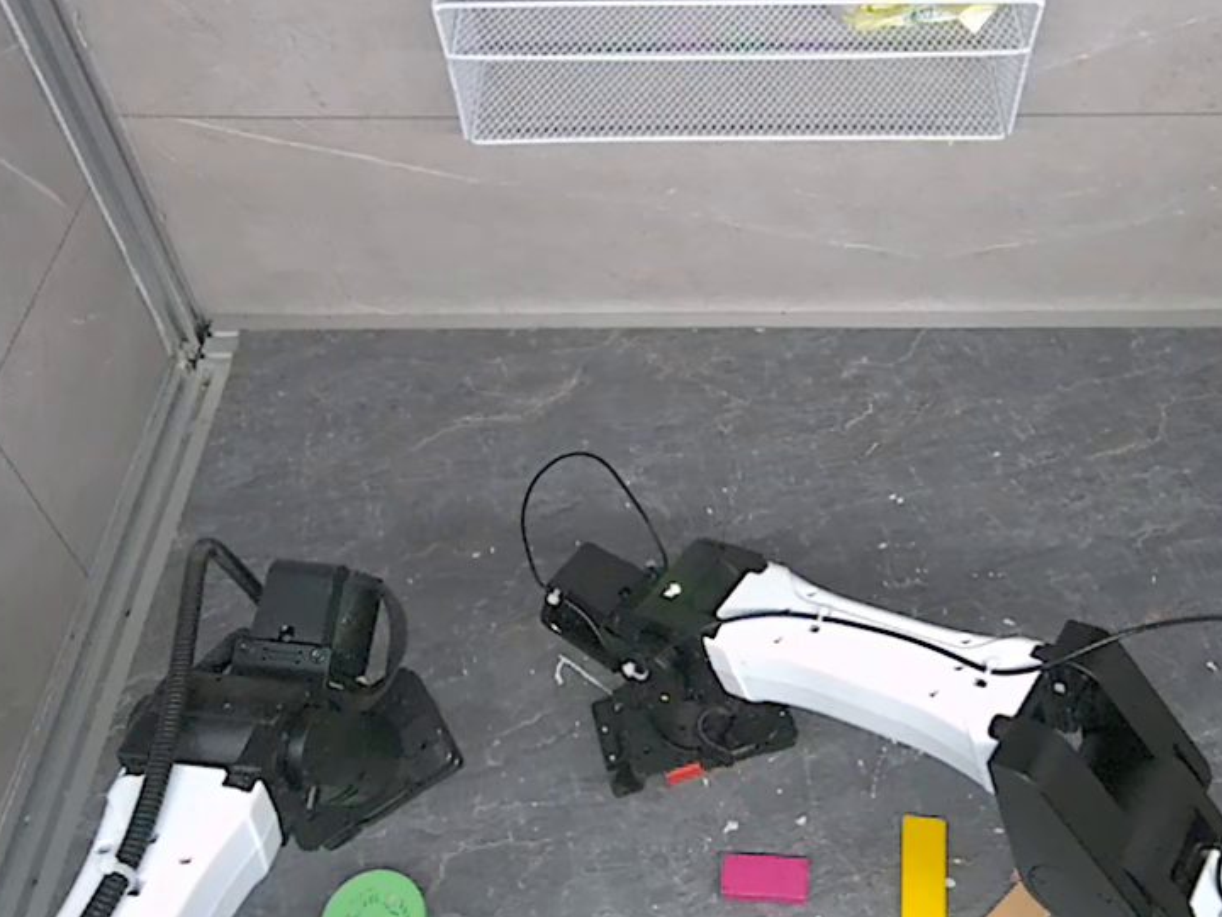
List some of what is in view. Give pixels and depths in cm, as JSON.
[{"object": "yellow block", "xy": [922, 894], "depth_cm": 86.1}, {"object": "magenta block", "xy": [762, 880], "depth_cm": 88.1}, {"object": "white wire basket", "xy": [829, 36], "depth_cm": 90.8}]
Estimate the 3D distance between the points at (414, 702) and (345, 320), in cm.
62.7
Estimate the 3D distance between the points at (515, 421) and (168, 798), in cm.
65.7
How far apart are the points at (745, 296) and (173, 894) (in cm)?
86.4
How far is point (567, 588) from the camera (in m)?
0.767
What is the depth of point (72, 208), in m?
1.082
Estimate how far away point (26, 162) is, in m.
0.988
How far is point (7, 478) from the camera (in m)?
0.989
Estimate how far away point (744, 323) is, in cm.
124.7
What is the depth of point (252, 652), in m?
0.625
